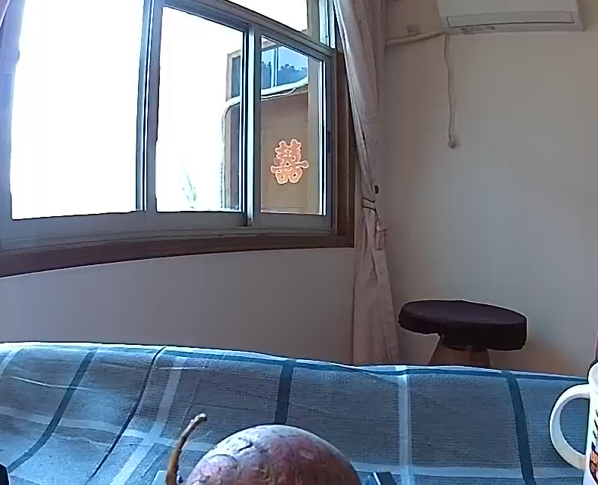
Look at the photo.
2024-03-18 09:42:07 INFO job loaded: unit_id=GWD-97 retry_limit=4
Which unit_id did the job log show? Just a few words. GWD-97
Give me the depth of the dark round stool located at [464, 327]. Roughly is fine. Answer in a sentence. The dark round stool located at [464, 327] is at a depth of 186 cm.
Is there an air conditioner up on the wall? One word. Yes
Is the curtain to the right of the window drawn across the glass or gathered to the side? gathered to the side
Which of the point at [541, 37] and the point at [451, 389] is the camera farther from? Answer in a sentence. Of the two, the point at [541, 37] and the point at [451, 389], the farther is the point at [541, 37].
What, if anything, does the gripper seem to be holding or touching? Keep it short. possibly a round reddish-purple object with a stem; contact isn't clear
